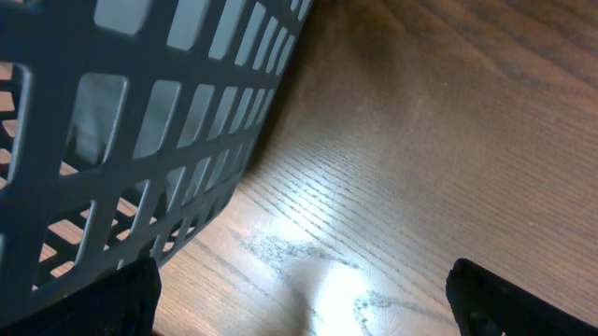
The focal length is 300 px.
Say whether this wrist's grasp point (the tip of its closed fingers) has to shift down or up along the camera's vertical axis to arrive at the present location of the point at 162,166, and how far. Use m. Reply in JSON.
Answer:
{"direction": "up", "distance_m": 0.034}

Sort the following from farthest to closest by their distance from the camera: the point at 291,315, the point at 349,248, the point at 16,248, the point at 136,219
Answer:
the point at 291,315 > the point at 349,248 > the point at 136,219 > the point at 16,248

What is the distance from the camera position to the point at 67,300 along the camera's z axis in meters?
0.066

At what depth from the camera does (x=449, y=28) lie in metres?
0.212

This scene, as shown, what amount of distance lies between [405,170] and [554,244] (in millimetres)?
117

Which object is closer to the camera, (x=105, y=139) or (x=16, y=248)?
(x=16, y=248)

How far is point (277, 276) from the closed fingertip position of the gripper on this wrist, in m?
0.203

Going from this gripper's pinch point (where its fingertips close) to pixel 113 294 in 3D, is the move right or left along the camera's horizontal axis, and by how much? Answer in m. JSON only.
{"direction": "left", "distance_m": 0.047}

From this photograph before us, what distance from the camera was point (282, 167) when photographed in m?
0.264

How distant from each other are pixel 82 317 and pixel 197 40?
82mm

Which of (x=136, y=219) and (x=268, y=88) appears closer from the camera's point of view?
(x=136, y=219)

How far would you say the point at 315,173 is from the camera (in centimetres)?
25.7

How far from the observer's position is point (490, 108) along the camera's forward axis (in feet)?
0.702

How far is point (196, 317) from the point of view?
1.057 ft

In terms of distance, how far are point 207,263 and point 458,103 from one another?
267 millimetres

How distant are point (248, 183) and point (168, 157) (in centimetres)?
16.5

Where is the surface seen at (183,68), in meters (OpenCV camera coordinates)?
(-0.038, -0.032, 0.097)

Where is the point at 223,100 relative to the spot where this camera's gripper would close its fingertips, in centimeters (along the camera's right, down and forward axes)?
(-3.3, -6.4, 3.9)

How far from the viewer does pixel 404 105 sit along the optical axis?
9.01 inches

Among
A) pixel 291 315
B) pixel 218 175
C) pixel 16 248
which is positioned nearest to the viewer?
pixel 16 248

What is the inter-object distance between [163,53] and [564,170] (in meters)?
0.256

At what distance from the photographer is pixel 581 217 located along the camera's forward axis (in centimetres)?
21.1

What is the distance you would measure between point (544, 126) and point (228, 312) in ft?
1.040

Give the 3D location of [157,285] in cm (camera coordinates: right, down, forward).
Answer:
(-4.8, 3.9, 10.1)

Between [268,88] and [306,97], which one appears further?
[306,97]

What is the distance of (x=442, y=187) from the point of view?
232mm

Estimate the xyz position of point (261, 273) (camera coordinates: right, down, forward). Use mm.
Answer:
(-39, 100, 290)
